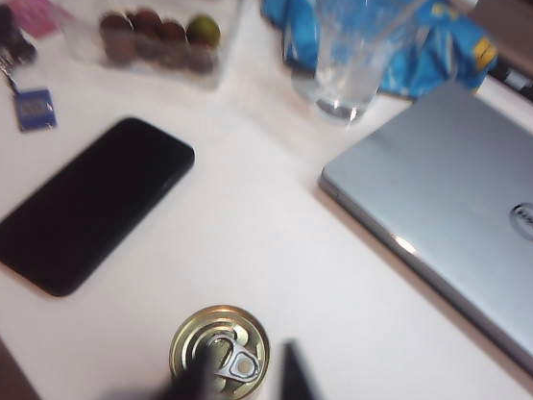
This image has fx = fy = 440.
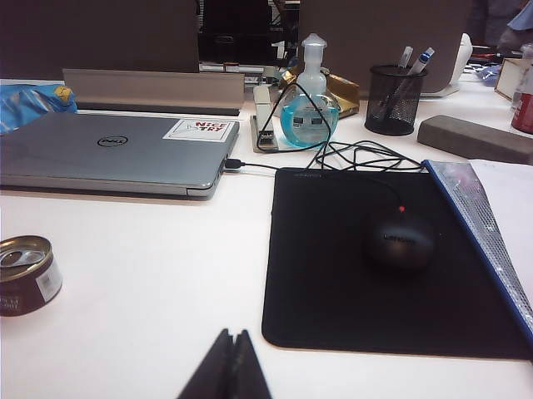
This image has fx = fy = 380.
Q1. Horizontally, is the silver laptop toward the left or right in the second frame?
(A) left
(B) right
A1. (A)

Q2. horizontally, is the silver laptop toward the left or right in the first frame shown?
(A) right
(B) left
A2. (A)

